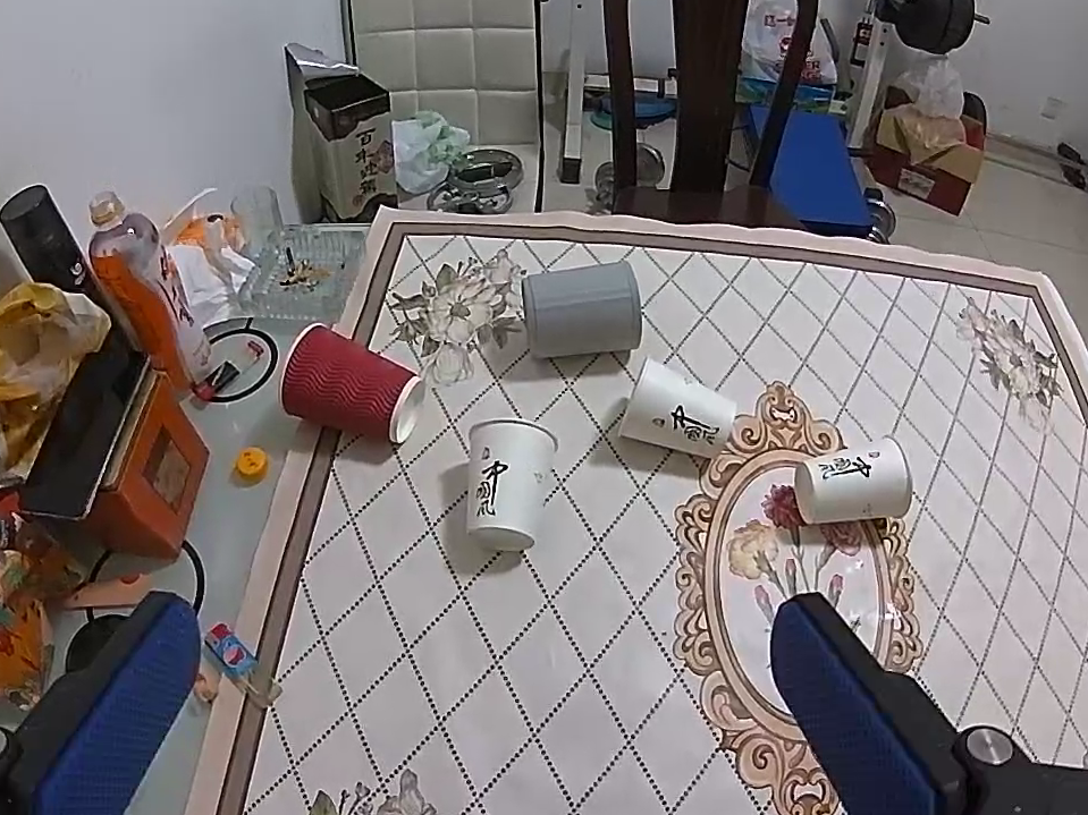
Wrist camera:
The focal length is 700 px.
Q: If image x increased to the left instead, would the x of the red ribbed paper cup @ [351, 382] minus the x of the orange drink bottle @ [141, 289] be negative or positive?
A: negative
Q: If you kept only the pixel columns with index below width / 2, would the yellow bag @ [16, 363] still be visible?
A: yes
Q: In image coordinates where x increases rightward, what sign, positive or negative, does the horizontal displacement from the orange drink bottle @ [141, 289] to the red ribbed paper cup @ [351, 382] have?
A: positive
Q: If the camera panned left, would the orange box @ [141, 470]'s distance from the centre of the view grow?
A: no
